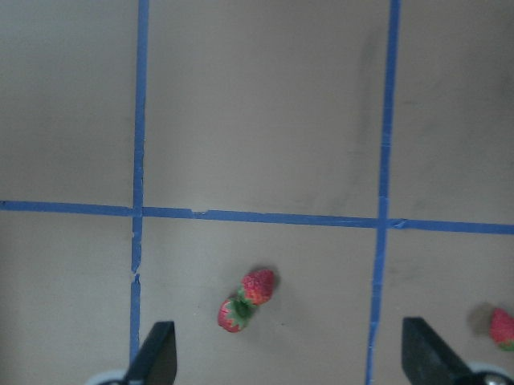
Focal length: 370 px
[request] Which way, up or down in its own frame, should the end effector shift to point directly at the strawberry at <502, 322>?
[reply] down
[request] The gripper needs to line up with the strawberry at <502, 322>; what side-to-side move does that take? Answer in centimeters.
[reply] 22.0 cm to the right
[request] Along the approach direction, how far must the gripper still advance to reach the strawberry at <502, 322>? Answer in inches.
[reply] 7.4 in
